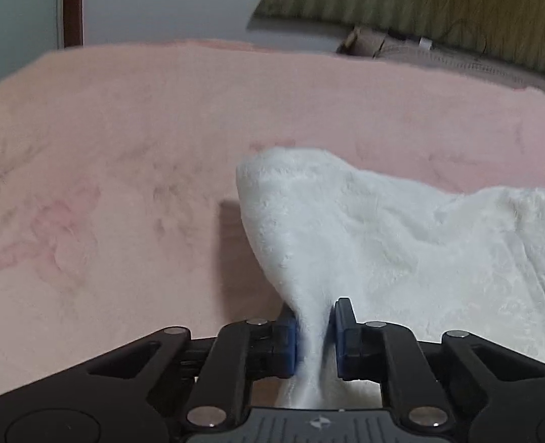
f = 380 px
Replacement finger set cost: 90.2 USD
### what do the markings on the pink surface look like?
Faint, blotchy darker pink patches

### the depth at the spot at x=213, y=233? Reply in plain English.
Its depth is about 246 millimeters.

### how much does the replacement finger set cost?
The replacement finger set costs 90.2 USD.

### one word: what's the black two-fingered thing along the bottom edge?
Gripper

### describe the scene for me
A black gripper is at the bottom of the view, with a raised fold of white fabric at its fingers. The fabric is over a pale pink surface with blotchy markings. Behind that, out of focus, are a grey area and some greenish vertical folds at the top right.

